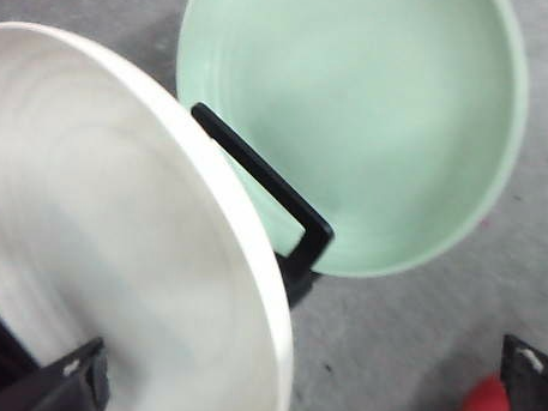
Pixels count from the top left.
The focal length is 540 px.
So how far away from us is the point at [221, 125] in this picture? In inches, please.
about 12.4 inches

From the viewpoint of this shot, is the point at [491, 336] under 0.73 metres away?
yes

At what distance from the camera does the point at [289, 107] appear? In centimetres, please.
about 34.1 centimetres

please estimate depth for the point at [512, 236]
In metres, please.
about 0.397 metres

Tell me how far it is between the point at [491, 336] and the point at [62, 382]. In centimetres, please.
about 32.4 centimetres

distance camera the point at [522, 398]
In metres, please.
about 0.107 metres

